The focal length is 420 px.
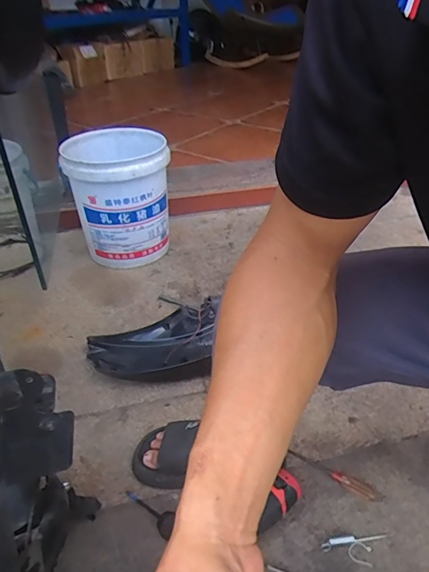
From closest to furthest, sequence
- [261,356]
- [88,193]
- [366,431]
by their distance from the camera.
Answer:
1. [261,356]
2. [366,431]
3. [88,193]

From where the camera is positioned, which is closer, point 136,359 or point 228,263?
point 136,359

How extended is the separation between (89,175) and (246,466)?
917mm

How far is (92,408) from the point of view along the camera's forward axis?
33.01 inches

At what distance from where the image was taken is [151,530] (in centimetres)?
65.7

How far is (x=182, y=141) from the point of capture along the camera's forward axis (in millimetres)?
1828

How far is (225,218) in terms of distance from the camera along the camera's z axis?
1.479 m

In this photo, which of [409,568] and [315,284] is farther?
[409,568]

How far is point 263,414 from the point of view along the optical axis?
0.281 m

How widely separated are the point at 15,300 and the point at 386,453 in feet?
3.053

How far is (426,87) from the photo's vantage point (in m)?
0.210

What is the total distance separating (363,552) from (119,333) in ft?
2.112

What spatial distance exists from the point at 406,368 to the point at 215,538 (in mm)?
266

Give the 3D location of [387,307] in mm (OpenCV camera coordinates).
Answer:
(165, 20, 399)

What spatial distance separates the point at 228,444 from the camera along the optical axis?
26.8cm

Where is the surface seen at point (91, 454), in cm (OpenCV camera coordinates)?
(-22.2, 30.4, 75.7)

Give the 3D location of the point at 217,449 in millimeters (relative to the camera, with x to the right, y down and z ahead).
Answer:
(2, 104, 266)

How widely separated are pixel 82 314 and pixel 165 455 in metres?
0.484

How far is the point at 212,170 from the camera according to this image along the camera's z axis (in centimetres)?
157.5

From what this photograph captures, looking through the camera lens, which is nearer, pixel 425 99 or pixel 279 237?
pixel 425 99

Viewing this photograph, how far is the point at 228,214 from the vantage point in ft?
4.914

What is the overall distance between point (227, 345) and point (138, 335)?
2.240ft

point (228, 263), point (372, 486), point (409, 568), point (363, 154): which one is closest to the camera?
point (363, 154)
